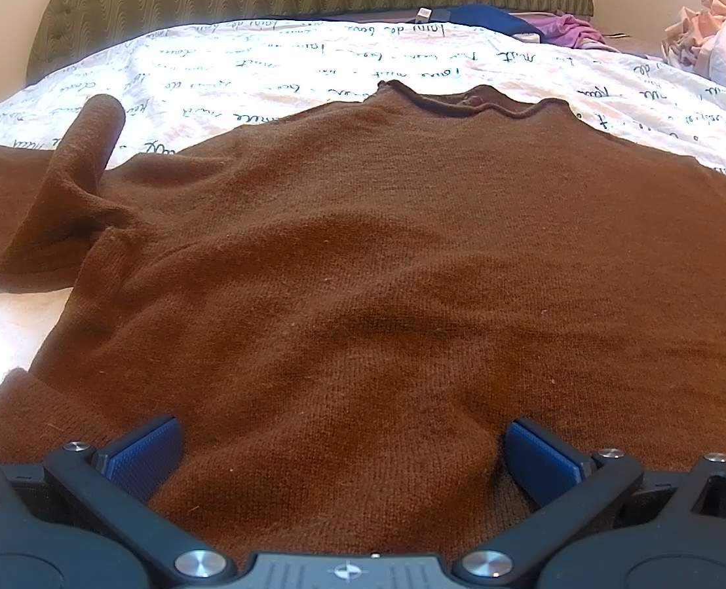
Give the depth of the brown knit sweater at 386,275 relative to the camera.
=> 18.3 cm
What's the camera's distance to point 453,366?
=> 15.5 cm
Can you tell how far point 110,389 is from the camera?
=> 14.3 cm
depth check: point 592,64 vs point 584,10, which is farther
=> Point 584,10
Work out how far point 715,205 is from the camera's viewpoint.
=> 24.5 cm
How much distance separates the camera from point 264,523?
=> 11.5 cm
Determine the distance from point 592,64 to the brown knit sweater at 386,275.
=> 49.2 cm
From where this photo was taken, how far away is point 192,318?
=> 16.6 cm
